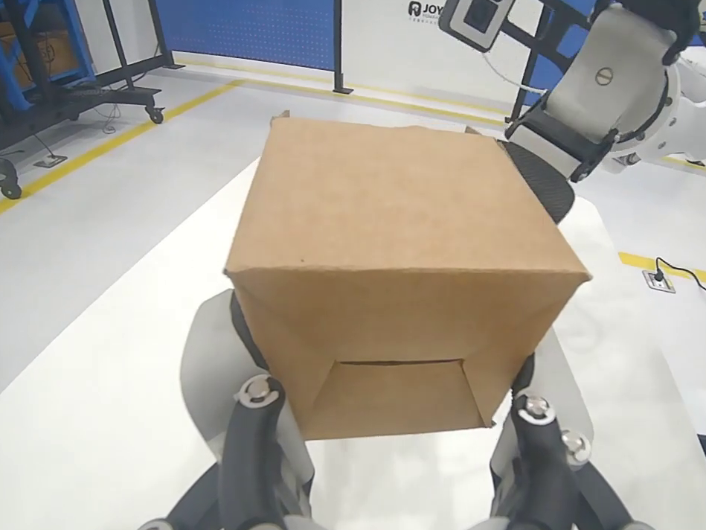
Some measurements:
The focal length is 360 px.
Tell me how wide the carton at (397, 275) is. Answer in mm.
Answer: Approx. 78 mm
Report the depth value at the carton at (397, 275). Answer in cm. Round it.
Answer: Approx. 8 cm
